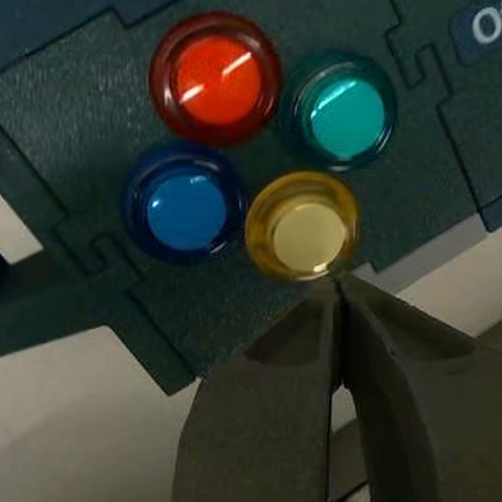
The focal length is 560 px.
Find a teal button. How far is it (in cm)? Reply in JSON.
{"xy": [340, 112], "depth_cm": 14.4}
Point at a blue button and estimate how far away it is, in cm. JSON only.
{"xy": [186, 204], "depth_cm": 14.3}
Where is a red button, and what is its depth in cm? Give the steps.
Position in the image: (215, 80)
Opposite edges: (152, 62), (280, 94)
Span in the image = √((280 - 152)² + (94 - 62)²) = 132 px
Real span ≈ 3.2 cm
Distance = focal length · real span / span in the image = 560 · 3.2 / 132 = 13.6 cm
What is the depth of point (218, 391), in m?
0.08
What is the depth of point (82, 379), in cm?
25.4
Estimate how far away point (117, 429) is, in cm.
26.7
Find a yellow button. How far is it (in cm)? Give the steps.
Position in the image: (302, 228)
Opposite edges: (245, 226), (359, 226)
Span in the image = 359 - 245 = 114 px
Real span ≈ 3.3 cm
Distance = focal length · real span / span in the image = 560 · 3.3 / 114 = 16.2 cm
